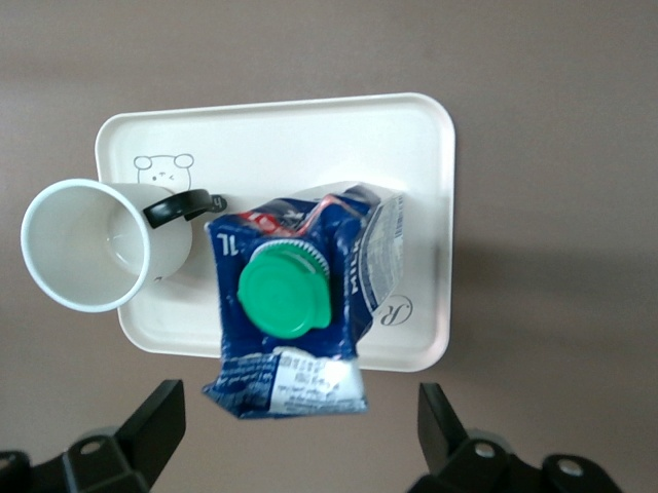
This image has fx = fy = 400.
Question: Quick one: is the green cap seen at (x=286, y=298) under 80 millimetres wide?
Answer: yes

